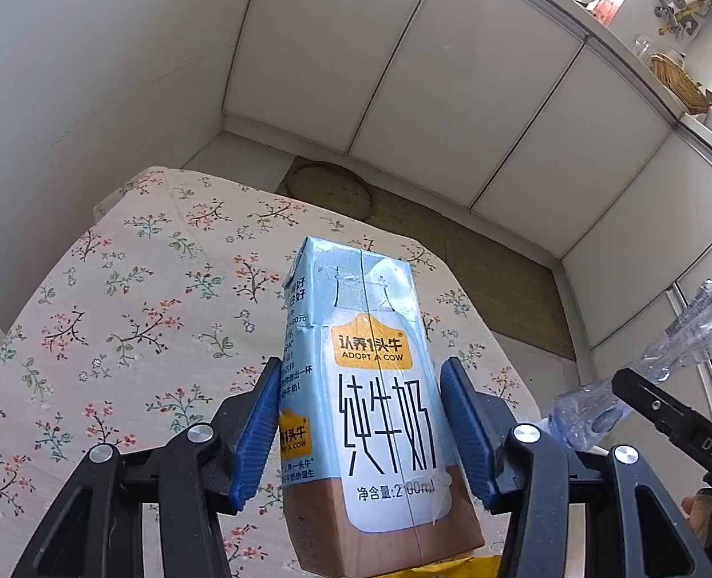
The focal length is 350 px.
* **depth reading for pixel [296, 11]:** 658 mm
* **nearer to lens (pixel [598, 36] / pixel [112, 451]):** Pixel [112, 451]
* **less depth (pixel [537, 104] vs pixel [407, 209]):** Pixel [537, 104]
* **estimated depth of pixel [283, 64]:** 771 mm
